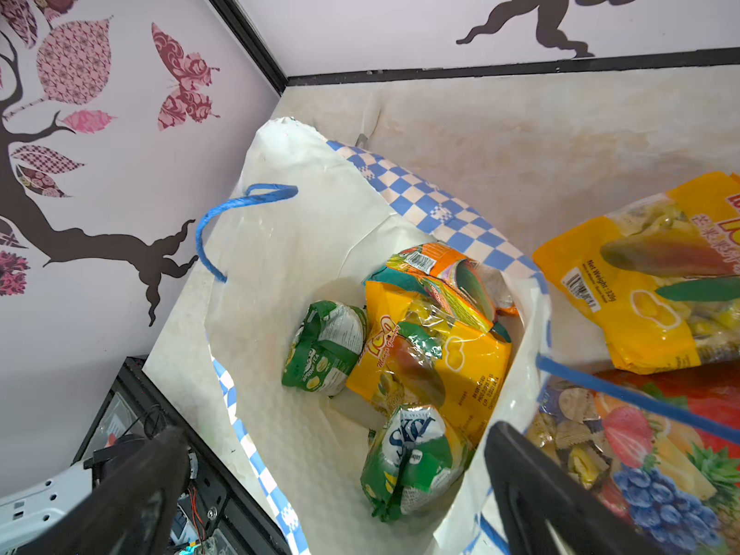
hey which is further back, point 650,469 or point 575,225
point 575,225
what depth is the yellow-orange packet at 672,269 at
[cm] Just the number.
29.7
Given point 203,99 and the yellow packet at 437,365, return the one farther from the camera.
point 203,99
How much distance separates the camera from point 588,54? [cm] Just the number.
48.1
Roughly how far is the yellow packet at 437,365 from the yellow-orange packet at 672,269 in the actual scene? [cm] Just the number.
21.5
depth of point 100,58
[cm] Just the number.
47.3
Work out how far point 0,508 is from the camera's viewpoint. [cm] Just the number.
30.6
